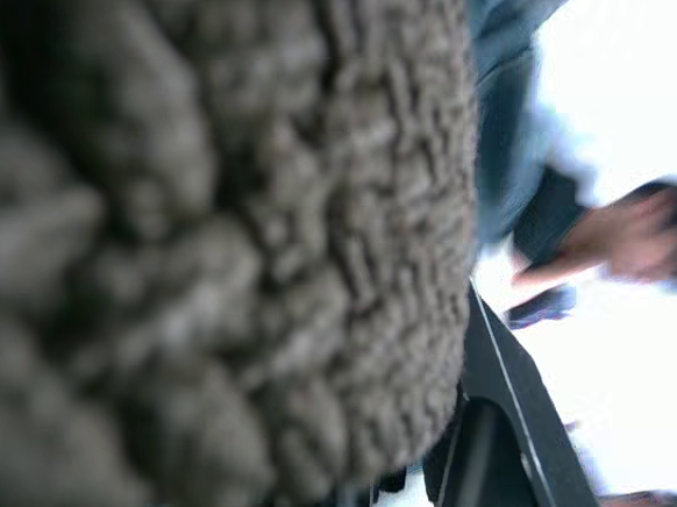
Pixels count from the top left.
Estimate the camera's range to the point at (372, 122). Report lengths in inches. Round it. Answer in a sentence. The depth is 2 inches.
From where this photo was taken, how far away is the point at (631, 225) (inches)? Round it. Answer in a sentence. It's about 31 inches away.
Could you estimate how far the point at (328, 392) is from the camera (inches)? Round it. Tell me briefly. 2 inches from the camera.
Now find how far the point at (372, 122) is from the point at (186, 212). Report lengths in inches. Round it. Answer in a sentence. That's roughly 1 inch.
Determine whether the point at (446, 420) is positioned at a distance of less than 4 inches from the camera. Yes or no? Yes.
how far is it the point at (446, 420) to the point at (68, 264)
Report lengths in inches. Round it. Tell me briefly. Estimated: 2 inches.
